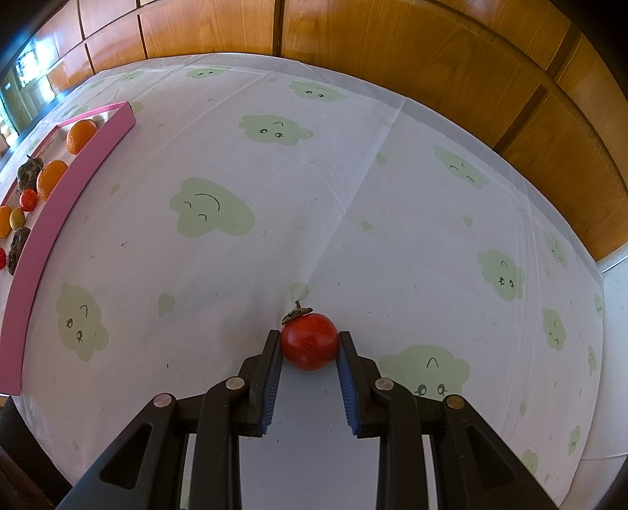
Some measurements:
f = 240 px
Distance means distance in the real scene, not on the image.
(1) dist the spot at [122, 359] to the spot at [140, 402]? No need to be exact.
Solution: approx. 1 in
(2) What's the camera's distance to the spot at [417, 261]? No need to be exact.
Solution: approx. 6 in
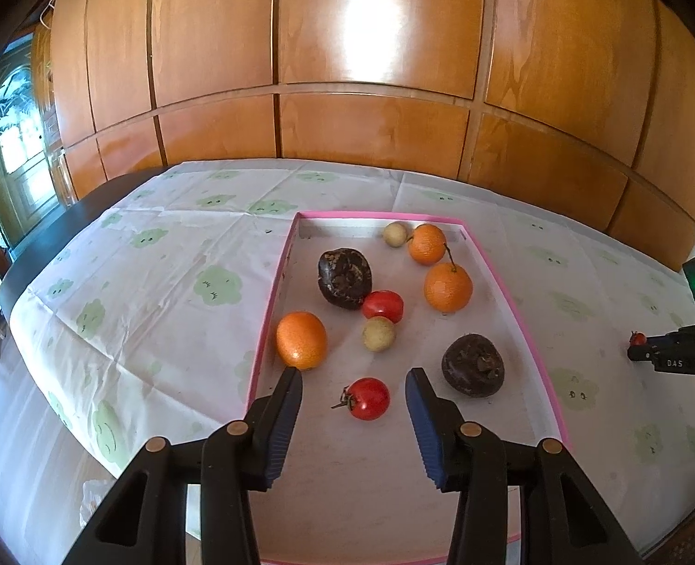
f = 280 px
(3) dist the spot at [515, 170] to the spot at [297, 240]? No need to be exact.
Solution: approx. 17 in
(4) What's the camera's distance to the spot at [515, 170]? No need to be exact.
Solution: approx. 18 in
